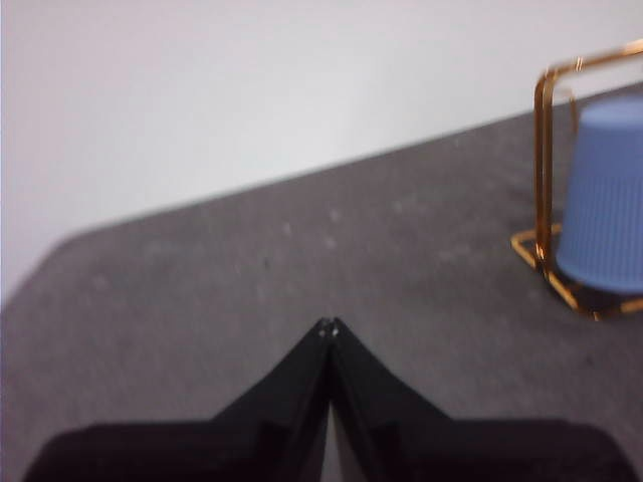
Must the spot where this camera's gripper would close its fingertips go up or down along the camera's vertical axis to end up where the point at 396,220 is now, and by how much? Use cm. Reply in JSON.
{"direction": "up", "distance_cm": 5.2}

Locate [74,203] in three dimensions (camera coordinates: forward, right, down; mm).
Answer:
(729, -404, -61)

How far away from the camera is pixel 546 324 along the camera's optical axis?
0.34m

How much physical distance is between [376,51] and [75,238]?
21.89 inches

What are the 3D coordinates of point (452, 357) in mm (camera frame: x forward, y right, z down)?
(336, 91, 85)

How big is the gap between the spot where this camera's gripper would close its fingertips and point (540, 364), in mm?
238

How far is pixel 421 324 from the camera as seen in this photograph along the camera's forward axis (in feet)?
1.22

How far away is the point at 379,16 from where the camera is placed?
670 millimetres

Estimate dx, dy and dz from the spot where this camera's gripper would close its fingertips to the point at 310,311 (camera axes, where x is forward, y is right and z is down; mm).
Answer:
(289, -17, 38)

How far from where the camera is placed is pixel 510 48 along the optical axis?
2.356 ft

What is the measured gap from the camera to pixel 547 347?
12.77 inches

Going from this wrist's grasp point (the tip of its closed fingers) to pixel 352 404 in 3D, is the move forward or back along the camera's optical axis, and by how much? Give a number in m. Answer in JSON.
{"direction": "back", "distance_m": 0.046}

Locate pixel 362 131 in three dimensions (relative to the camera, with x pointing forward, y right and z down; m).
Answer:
(0.743, 0.054, -0.181)

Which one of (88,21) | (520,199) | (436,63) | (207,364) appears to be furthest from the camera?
(436,63)

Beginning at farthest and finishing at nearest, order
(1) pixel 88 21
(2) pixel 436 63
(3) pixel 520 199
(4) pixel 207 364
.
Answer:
(2) pixel 436 63 > (1) pixel 88 21 > (3) pixel 520 199 > (4) pixel 207 364

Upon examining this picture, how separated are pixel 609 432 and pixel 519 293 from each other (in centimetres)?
13.6

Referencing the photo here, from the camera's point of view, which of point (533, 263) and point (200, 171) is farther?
point (200, 171)

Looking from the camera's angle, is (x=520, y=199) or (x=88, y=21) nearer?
(x=520, y=199)

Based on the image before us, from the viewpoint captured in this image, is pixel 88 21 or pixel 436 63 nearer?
pixel 88 21

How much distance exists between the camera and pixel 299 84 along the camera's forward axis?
0.70 meters

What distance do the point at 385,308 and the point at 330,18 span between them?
0.47 m

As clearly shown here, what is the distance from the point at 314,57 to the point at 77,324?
0.48m

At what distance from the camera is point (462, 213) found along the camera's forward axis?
516 millimetres

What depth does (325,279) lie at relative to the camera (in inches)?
18.27

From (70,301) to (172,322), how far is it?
6.89 inches

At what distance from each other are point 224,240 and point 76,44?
0.34 m

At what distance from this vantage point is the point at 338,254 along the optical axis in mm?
502
